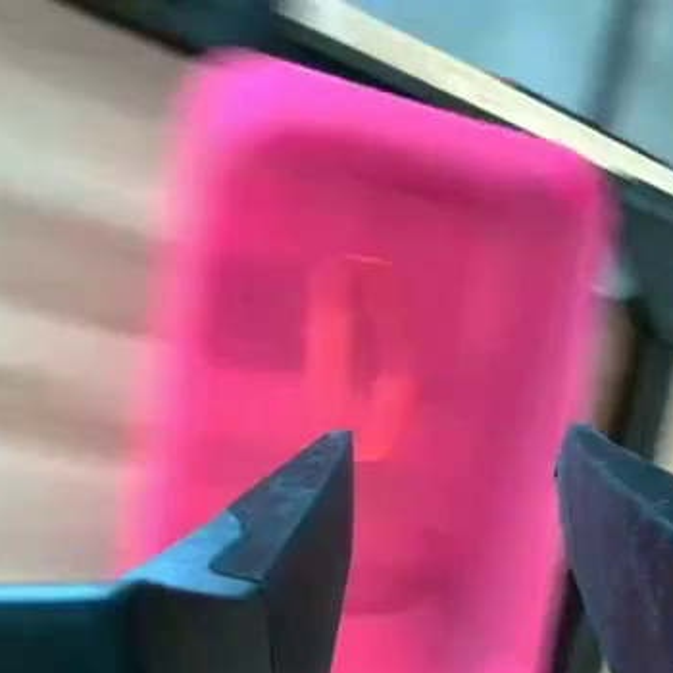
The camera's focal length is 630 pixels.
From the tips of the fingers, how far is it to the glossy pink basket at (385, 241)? 0.137 metres
